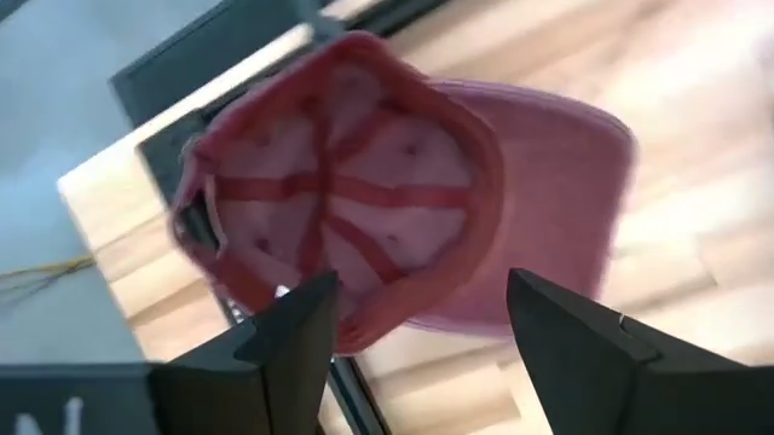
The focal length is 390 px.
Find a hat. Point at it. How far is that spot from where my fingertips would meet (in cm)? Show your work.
Where the fingertips would meet: at (426, 290), depth ≈ 11.0 cm
Hat: at (382, 174), depth ≈ 28.6 cm
Forward = object depth − fingertip depth = 28.6 − 11.0 = 17.6 cm
Right of the fingertips ≈ -1.6 cm
Down from the fingertips ≈ -5.3 cm
Straight-line distance = √(forward² + right² + down²) = √(17.6² + (-1.6)² + (-5.3)²) = 18.5 cm
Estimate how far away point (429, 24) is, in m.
0.279
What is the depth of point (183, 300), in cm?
34.5
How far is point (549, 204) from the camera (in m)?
0.268
